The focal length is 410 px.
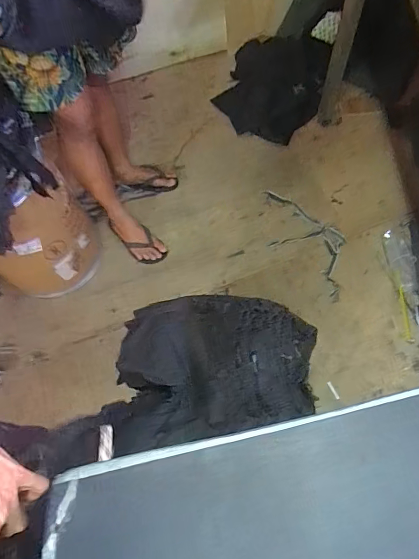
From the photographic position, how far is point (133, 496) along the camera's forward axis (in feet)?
1.321

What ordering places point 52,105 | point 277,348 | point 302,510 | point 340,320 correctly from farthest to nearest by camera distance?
1. point 340,320
2. point 52,105
3. point 277,348
4. point 302,510

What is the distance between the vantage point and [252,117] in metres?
1.624

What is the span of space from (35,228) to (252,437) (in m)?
0.972

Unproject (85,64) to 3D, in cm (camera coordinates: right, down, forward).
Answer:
(-28.6, -51.9, 107.1)

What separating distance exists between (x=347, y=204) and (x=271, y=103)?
0.514 m

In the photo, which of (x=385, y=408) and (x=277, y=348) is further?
(x=277, y=348)

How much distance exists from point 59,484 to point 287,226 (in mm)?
1192

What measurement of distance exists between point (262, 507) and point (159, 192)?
1.302m

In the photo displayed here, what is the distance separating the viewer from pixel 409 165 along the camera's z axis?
1.470 metres

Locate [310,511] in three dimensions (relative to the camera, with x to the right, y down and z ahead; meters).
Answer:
(0.102, 0.227, 0.380)

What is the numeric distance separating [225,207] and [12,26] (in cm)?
82.8

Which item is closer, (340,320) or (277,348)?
(277,348)

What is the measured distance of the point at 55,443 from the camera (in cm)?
51.6

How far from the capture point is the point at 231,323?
78.8cm

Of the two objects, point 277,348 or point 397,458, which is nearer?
point 397,458

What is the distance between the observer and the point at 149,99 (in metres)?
1.731

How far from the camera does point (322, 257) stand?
1.383m

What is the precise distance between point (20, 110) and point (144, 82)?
0.815 metres

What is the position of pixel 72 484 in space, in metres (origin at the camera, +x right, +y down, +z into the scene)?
(-0.129, 0.205, 0.416)

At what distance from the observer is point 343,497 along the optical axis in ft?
1.255

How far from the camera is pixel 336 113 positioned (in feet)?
5.239

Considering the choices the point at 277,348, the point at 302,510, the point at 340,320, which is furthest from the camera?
the point at 340,320
